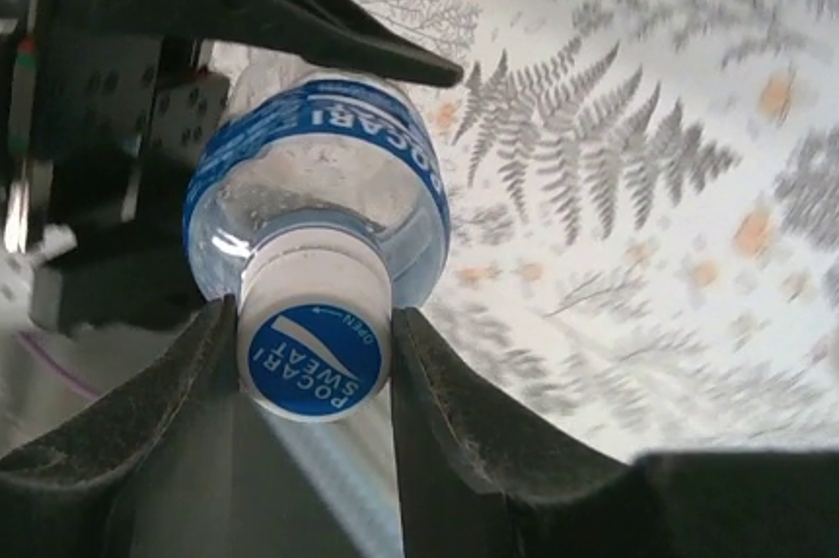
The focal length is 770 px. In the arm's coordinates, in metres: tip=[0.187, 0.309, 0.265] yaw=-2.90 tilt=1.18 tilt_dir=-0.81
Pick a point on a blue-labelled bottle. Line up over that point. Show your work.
Blue-labelled bottle: pixel (316, 207)
Where the gripper would land: (318, 316)
Gap right in the picture ≈ -0.017 m
Gap up in the picture ≈ 0.023 m
Picture right, in the arm's axes = (cos(yaw), sin(yaw)) = (cos(-2.90), sin(-2.90)) = (-0.971, -0.239)
Picture up, in the arm's axes = (-sin(yaw), cos(yaw)) = (0.239, -0.971)
Move = gap right · picture right + gap up · picture up = -0.017 · (-0.971, -0.239) + 0.023 · (0.239, -0.971) = (0.022, -0.018) m
Target = tip + move = (0.187, 0.309) + (0.022, -0.018) = (0.209, 0.291) m
Length of the move = √(0.022² + (-0.018)²) = 0.028 m
Lined up before moving (within 0.02 m)? 0.028 ≥ 0.02, so no
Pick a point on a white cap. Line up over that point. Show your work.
White cap: pixel (316, 288)
Where the gripper would land: (318, 316)
Gap right in the picture ≈ 0.011 m
Gap up in the picture ≈ 0.006 m
Picture right, in the arm's axes = (cos(yaw), sin(yaw)) = (cos(-2.90), sin(-2.90)) = (-0.971, -0.239)
Picture up, in the arm's axes = (-sin(yaw), cos(yaw)) = (0.239, -0.971)
Move = gap right · picture right + gap up · picture up = 0.011 · (-0.971, -0.239) + 0.006 · (0.239, -0.971) = (-0.009, -0.008) m
Target = tip + move = (0.187, 0.309) + (-0.009, -0.008) = (0.178, 0.301) m
Length of the move = √((-0.009)² + (-0.008)²) = 0.012 m
Lined up before moving (within 0.02 m)? 0.012 < 0.02, so yes
